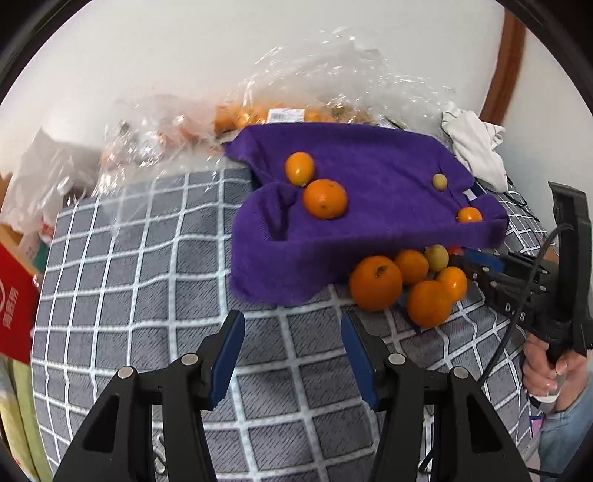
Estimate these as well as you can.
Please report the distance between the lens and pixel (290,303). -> ~169 mm
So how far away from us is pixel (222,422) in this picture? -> ~115 mm
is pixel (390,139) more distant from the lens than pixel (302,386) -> yes
